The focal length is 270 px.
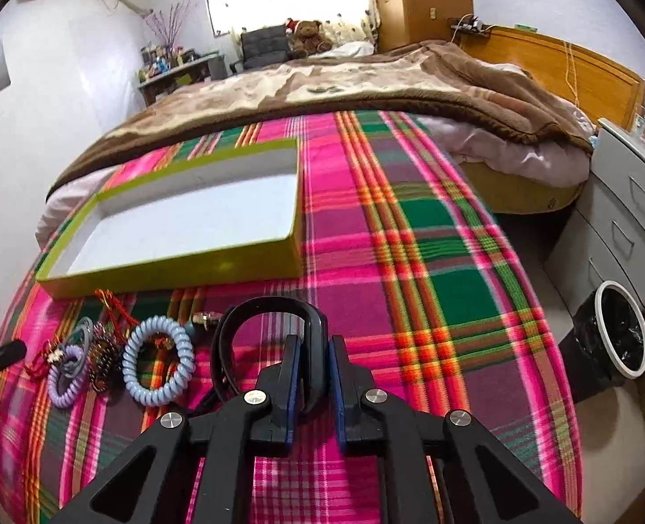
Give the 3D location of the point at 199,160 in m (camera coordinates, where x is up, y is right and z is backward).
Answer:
(0.109, -0.129, -0.253)

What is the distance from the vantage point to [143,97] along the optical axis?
1.734 m

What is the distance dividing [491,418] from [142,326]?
19.5 centimetres

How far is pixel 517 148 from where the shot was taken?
465mm

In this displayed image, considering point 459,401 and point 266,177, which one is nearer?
point 459,401

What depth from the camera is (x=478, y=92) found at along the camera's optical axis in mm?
669

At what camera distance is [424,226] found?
0.617 ft

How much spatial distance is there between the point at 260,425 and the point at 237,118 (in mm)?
574

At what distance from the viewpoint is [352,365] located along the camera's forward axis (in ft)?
0.297

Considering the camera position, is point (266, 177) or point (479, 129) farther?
point (479, 129)

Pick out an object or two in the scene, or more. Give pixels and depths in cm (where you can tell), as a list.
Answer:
- lilac coil tie (68, 379)
- yellow-green box (181, 275): 16.0 cm
- pale blue coil tie (158, 361)
- plaid-covered tabletop (425, 262): 16.7 cm
- band (270, 315)

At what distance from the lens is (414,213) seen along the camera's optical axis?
0.651 feet

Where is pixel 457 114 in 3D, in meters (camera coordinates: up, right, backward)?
(0.307, 0.281, -0.454)

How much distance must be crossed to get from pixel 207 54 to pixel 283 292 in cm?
275.7

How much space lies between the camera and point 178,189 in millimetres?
267

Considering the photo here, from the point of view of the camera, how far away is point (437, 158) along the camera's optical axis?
0.833 feet

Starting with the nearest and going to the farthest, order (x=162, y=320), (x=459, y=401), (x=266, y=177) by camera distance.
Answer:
1. (x=459, y=401)
2. (x=162, y=320)
3. (x=266, y=177)

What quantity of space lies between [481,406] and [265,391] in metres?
0.102
